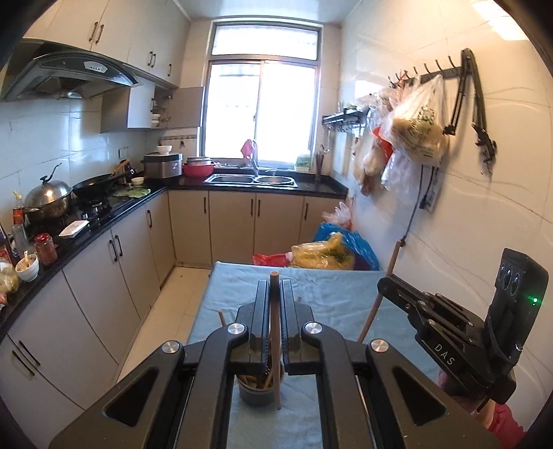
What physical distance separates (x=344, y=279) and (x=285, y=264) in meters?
0.477

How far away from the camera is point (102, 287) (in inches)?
30.30

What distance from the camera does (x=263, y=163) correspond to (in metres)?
2.100

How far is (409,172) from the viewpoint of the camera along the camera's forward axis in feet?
2.441

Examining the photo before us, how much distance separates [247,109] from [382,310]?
2.088 meters

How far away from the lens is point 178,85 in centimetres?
157.1

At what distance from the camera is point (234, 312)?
53.8 centimetres

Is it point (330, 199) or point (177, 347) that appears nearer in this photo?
point (177, 347)

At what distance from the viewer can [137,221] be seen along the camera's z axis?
111.5 centimetres

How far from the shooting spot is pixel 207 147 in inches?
80.46

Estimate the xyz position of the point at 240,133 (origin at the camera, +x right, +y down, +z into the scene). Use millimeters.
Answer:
(-358, -1005, 2008)

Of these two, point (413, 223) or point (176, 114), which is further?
point (176, 114)

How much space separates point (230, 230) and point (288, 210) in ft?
1.622

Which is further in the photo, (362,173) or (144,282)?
(144,282)

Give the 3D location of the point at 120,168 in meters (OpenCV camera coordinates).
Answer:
(-0.988, -0.404, 1.056)

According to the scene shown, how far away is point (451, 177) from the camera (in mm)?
548

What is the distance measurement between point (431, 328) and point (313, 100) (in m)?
2.221

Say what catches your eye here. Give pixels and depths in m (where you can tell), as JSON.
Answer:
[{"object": "white tiled wall", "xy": [484, 207]}, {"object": "wooden chopstick", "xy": [274, 341]}, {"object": "dark utensil cup", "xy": [257, 392], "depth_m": 0.266}, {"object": "blue-grey cloth", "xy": [328, 294], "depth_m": 0.642}]
